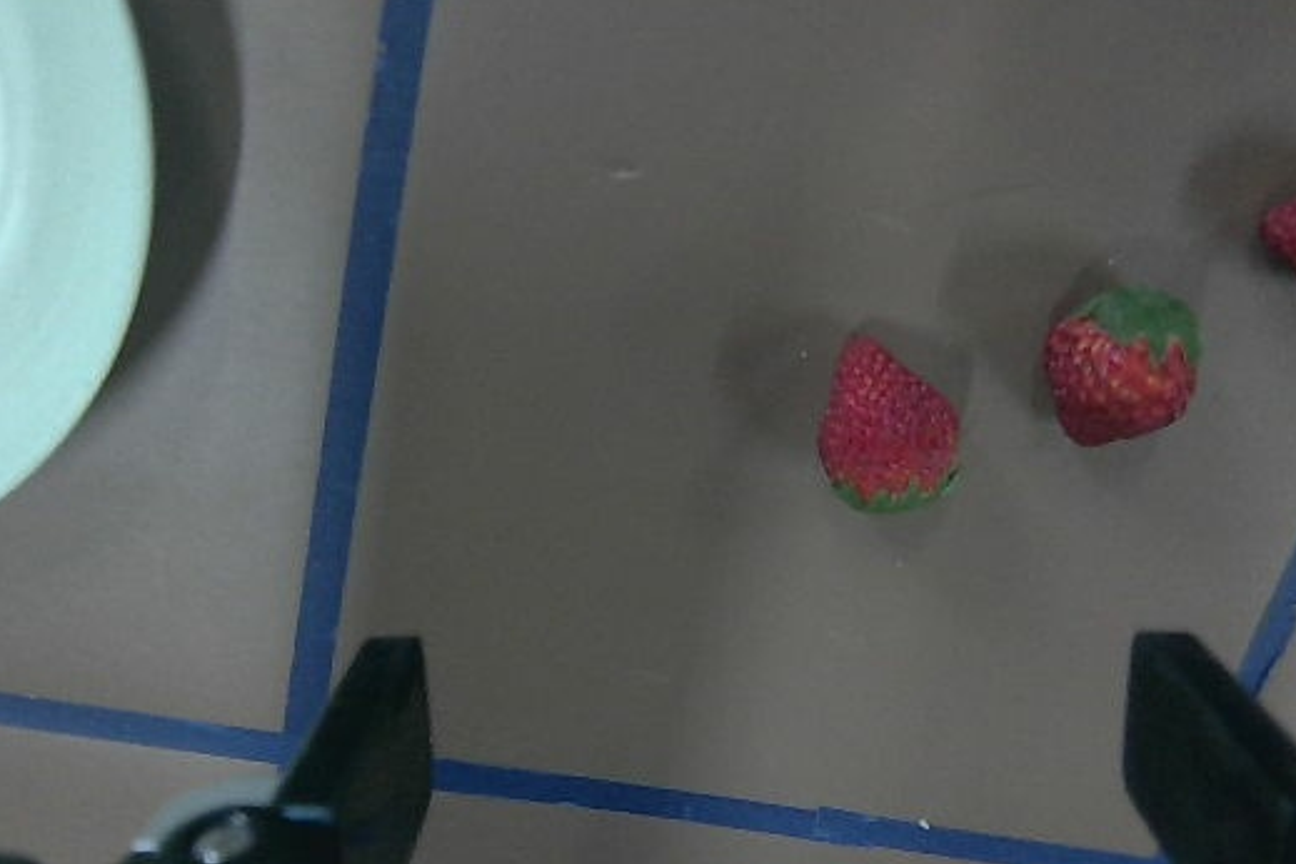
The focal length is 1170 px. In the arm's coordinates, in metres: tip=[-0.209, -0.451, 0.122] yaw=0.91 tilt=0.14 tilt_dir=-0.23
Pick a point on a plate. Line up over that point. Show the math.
Plate: pixel (11, 143)
Going straight down, the gripper lands at: (720, 388)
Gap right in the picture ~ -0.142 m
Gap up in the picture ~ 0.062 m
Picture right, in the arm's axes = (cos(yaw), sin(yaw)) = (cos(0.91), sin(0.91)) = (0.614, 0.790)
Picture up, in the arm's axes = (-sin(yaw), cos(yaw)) = (-0.790, 0.614)
Move = gap right * picture right + gap up * picture up = -0.142 * (0.614, 0.790) + 0.062 * (-0.790, 0.614) = (-0.136, -0.074) m
New position = tip + move = (-0.209, -0.451) + (-0.136, -0.074) = (-0.345, -0.525) m
Distance to move = sqrt((-0.136)**2 + (-0.074)**2) = 0.155 m
Lined up already (within 0.02 m)? 0.155 >= 0.02, so no
